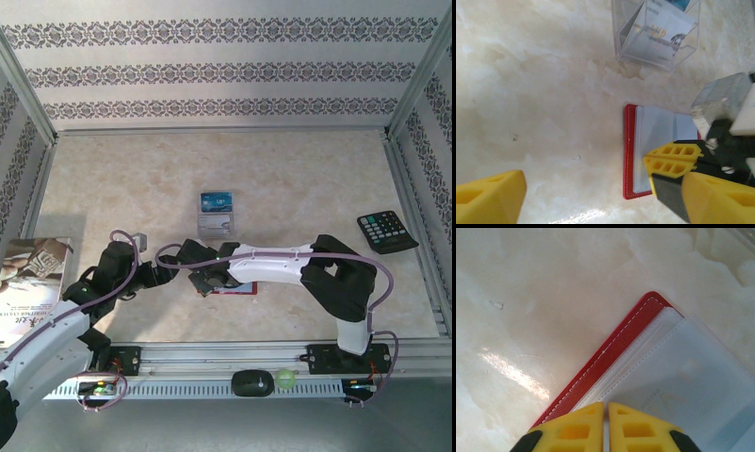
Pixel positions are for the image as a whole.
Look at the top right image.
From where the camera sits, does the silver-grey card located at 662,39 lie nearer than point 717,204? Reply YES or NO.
NO.
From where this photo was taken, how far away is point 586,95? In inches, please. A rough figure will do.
Roughly 7 inches.
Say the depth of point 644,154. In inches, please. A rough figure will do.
Roughly 8 inches.
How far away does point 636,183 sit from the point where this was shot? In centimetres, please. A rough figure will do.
Roughly 20 centimetres.
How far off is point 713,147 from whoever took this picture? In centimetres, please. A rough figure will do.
Roughly 11 centimetres.
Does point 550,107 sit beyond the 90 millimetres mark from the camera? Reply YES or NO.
YES.
